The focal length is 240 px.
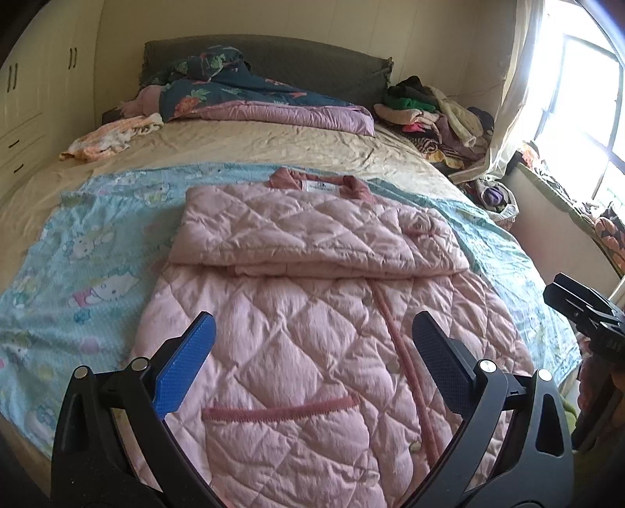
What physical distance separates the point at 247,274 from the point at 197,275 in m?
0.06

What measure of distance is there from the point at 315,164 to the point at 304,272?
502 mm

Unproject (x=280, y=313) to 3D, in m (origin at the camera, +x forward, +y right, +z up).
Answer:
(0.260, -0.035, -0.072)

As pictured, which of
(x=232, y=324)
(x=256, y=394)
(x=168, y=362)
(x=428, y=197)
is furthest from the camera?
(x=428, y=197)

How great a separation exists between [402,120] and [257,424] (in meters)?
1.86

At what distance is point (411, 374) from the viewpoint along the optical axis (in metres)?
0.22

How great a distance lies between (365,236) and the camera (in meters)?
0.34

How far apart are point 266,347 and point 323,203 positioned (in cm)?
24.1

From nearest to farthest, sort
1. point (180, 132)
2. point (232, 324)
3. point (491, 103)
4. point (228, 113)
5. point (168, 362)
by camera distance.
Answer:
1. point (168, 362)
2. point (232, 324)
3. point (180, 132)
4. point (228, 113)
5. point (491, 103)

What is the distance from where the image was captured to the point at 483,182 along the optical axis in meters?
1.41

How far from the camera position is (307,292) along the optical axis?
0.970ft

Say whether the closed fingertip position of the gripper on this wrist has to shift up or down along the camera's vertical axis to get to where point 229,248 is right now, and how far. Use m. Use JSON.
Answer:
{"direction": "up", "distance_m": 0.036}

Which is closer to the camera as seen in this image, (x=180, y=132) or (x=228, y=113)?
(x=180, y=132)

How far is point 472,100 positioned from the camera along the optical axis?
5.418 feet

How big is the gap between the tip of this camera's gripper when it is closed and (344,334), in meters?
0.14

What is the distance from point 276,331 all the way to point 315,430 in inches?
4.38

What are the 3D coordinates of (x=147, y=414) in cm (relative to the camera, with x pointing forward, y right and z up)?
(4.1, -4.4, -4.4)

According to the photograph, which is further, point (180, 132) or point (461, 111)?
point (461, 111)

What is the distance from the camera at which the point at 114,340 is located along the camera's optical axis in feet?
0.64

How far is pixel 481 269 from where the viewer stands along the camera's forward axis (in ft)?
1.43

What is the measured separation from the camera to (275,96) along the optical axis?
1.12 m

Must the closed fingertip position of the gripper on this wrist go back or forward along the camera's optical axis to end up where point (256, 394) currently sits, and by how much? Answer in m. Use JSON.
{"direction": "forward", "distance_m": 0.052}

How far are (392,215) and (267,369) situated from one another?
12.43 inches

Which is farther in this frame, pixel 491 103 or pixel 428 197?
pixel 491 103

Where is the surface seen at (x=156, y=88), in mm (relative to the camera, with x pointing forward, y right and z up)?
(972, -929, 957)

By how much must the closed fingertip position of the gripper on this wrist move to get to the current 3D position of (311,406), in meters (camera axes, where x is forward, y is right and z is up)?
(0.049, -0.001, -0.105)

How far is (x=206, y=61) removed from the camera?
96.8cm
